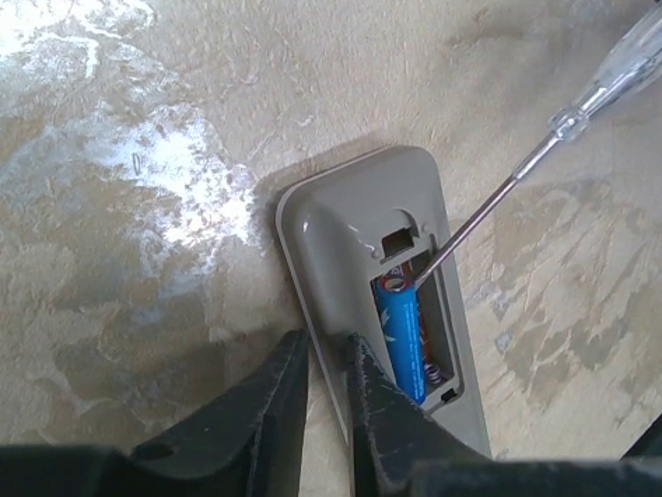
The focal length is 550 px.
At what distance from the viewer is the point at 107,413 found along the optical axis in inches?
5.36

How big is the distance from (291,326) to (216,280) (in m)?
0.03

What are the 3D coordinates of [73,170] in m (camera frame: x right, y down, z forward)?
(-0.056, -0.017, 0.122)

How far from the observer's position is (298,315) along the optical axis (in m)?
0.16

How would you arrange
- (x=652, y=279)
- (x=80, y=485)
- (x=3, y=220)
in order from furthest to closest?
1. (x=652, y=279)
2. (x=3, y=220)
3. (x=80, y=485)

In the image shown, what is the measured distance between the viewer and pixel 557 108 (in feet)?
0.65

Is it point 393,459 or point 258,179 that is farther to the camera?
point 258,179

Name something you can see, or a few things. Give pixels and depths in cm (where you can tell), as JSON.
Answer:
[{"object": "grey remote control", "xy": [353, 219], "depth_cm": 13.7}, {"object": "clear-handled screwdriver", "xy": [627, 52]}]

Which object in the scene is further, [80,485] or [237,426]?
[237,426]

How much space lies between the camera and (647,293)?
0.26 m

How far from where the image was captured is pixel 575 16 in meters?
0.19

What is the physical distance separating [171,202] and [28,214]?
0.03 m

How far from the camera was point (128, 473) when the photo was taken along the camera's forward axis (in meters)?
0.04

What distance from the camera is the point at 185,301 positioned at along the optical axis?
141 millimetres

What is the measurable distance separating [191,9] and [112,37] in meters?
0.02

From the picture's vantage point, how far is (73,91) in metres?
0.12

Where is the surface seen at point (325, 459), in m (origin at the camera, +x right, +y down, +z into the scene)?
(-0.002, 0.068, 0.175)

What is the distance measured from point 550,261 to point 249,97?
14.0 centimetres
